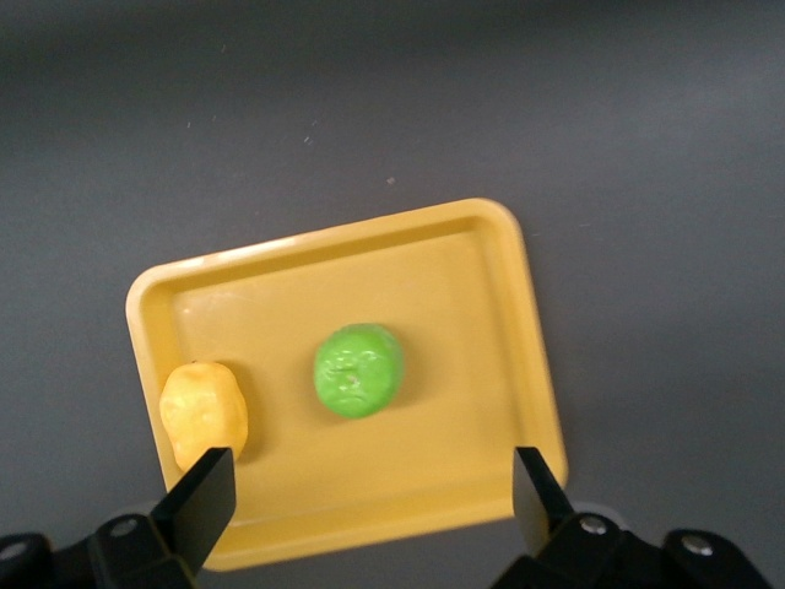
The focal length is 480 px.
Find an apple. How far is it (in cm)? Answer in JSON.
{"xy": [356, 368], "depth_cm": 34.5}
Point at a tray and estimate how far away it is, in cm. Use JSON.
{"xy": [491, 319], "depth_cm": 40.6}
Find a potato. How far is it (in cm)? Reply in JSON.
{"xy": [205, 416], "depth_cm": 35.3}
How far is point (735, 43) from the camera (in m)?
0.398
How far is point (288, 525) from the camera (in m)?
0.408
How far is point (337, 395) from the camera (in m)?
0.346
